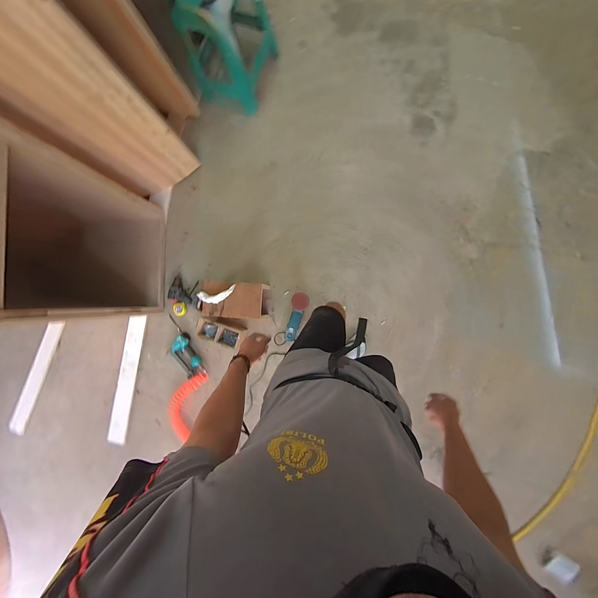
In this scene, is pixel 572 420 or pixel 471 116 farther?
pixel 471 116

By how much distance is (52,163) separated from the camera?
1056 mm

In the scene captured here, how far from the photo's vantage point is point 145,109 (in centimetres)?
117.7

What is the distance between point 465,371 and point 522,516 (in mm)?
756

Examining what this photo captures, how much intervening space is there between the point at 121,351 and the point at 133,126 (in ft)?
4.484

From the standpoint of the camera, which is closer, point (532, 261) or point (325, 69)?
point (532, 261)

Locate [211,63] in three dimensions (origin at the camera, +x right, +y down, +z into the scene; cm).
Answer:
(-53.2, -142.4, 162.4)

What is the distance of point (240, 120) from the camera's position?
1741 mm

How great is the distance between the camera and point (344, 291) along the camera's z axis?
1.559 m

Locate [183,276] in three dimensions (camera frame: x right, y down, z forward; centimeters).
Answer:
(-74.6, -14.8, 172.9)

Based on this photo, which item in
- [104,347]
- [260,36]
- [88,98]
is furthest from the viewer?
[104,347]

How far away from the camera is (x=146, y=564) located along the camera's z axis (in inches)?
6.20

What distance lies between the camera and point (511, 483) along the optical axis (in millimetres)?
1414

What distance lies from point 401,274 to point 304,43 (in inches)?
60.36

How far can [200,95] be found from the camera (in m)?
1.652

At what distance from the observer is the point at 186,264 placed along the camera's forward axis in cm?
172.7

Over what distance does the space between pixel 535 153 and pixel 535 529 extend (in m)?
2.026

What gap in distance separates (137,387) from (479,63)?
2.864 m

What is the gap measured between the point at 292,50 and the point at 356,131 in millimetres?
649

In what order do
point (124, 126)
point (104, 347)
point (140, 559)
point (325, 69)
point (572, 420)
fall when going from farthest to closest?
point (104, 347) > point (325, 69) > point (572, 420) > point (124, 126) > point (140, 559)

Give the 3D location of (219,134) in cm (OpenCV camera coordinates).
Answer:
(-52.3, -108.8, 177.2)

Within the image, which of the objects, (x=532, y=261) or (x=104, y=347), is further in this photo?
(x=104, y=347)

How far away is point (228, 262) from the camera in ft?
5.469
